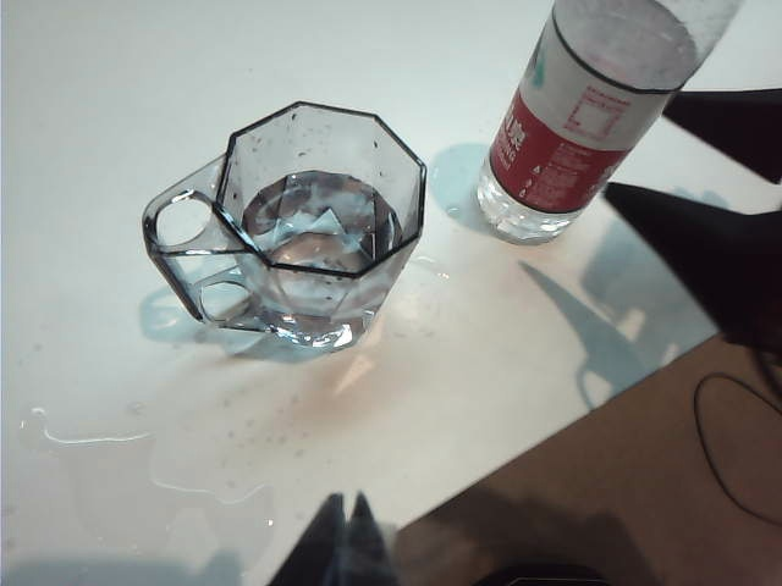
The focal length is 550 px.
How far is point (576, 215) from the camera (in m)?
0.315
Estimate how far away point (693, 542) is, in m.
0.276
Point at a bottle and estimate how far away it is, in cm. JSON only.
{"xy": [574, 122], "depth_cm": 24.6}
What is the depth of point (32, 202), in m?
0.299
